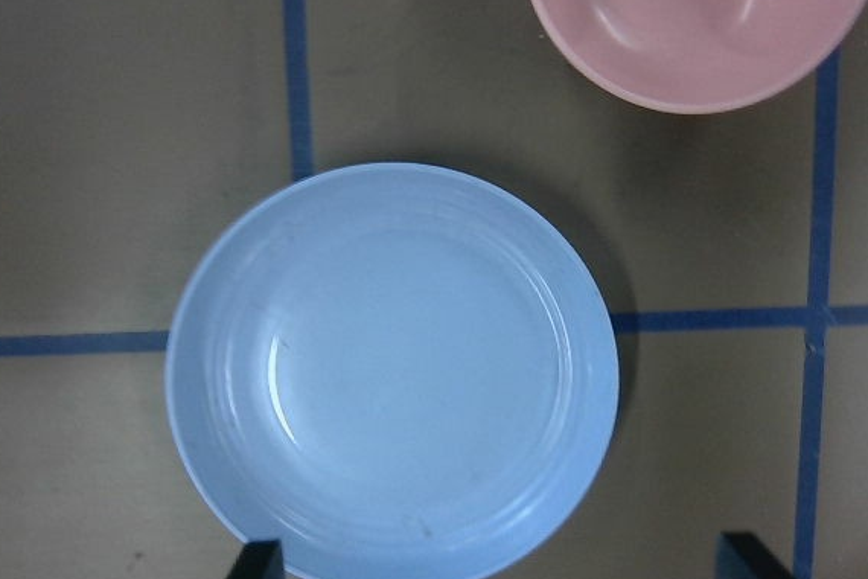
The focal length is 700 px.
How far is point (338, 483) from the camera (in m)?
0.342
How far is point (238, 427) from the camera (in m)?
0.335
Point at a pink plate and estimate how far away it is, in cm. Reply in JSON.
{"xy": [686, 22], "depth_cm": 30.5}
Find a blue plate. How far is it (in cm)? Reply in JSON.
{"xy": [390, 358], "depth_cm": 33.4}
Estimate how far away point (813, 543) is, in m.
0.353
